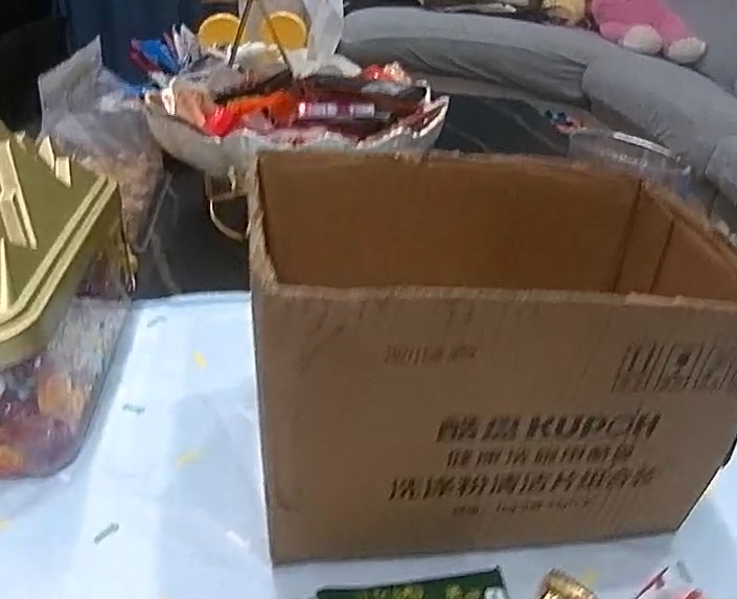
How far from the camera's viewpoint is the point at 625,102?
163.3 cm

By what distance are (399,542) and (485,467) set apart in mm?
59

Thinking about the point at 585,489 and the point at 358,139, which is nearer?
the point at 585,489

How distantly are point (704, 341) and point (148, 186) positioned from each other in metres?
0.557

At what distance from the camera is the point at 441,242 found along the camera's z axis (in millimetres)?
365

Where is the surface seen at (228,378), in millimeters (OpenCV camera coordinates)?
(-89, 50, 400)

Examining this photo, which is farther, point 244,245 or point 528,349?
point 244,245

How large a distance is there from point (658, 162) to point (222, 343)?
36.2 centimetres

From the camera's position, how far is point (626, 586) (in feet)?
0.946

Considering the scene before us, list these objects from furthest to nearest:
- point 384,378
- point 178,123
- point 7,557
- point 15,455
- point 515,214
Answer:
point 178,123
point 515,214
point 15,455
point 7,557
point 384,378

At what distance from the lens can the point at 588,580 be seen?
0.290m

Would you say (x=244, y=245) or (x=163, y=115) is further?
(x=244, y=245)

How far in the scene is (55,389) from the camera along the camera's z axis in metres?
0.312

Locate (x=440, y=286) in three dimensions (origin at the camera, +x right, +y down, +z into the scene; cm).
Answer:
(4.3, -0.8, 38.1)

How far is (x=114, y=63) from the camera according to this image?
2.369 m

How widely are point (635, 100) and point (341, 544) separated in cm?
164.7

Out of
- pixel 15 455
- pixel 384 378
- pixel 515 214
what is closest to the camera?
pixel 384 378

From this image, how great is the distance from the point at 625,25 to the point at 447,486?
2363 mm

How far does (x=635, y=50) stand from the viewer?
2060 millimetres

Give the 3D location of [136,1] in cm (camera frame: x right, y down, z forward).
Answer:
(-83.9, -123.5, 225.3)

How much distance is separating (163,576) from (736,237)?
135.4 centimetres

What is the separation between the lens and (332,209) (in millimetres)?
345

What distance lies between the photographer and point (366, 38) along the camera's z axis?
1858 millimetres
